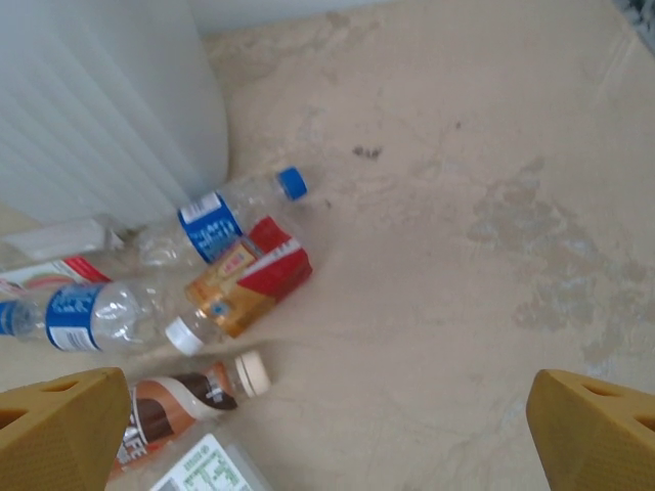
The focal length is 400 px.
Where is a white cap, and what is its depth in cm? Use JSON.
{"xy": [253, 375], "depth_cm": 29.6}
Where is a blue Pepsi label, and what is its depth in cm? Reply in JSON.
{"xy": [210, 225], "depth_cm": 34.0}
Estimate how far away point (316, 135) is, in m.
0.447
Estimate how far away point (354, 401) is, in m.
0.305
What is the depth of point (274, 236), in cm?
31.8
